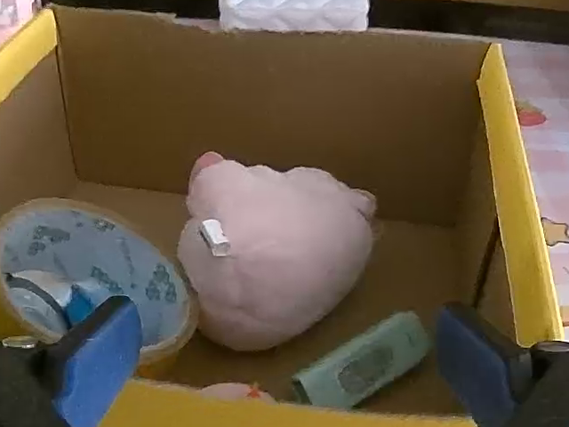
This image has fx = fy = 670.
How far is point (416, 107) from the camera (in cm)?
33.4
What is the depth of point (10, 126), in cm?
31.3
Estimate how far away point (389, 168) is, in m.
0.358
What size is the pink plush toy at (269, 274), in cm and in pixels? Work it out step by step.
Physical size ≈ 7.9 cm
Edge pixels: (258, 350), (286, 172)
Size in the image = √((286 - 258)² + (350 - 172)²) = 180 px
